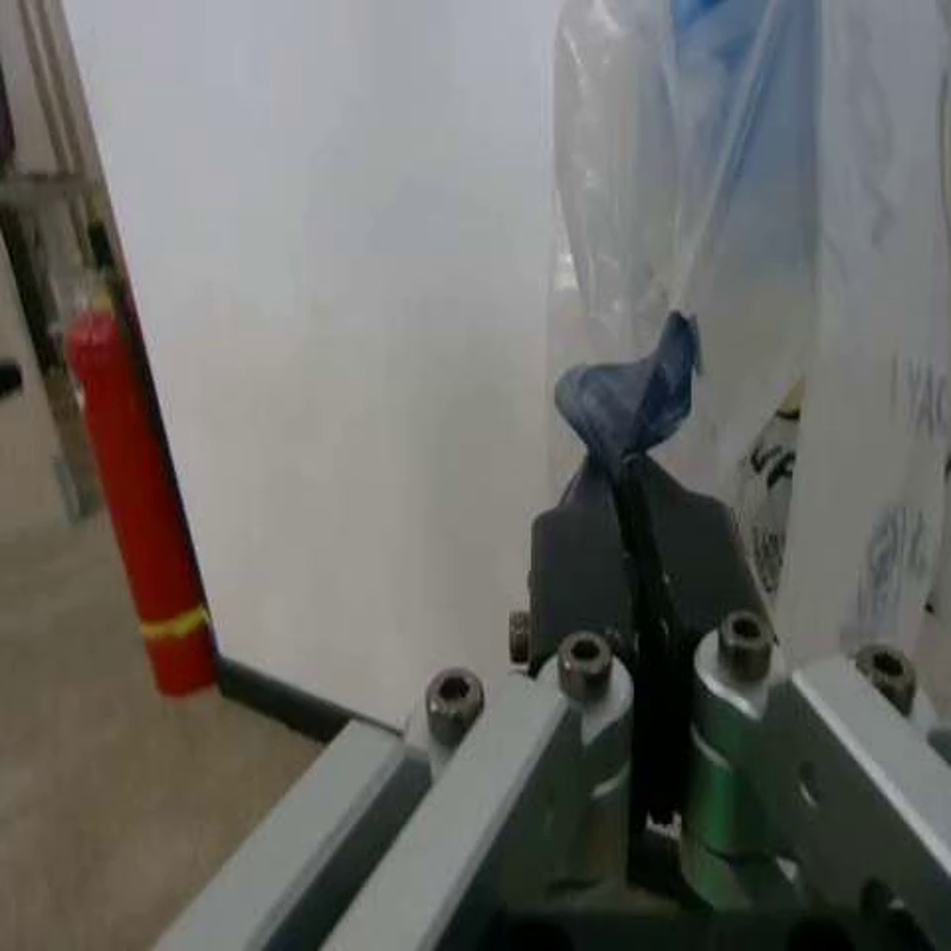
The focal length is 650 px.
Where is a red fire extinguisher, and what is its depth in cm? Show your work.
Pixel: (165, 585)
Endpoints: (110, 508), (171, 491)
Size in pixels = √((171 - 110)² + (508 - 491)²) = 63 px
Physical size ≈ 8.8 cm
Depth = focal length · physical size / size in pixels = 650 · 8.8 / 63 = 90.8 cm
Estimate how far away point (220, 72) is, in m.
0.618
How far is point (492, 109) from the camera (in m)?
0.486
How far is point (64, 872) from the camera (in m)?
0.701
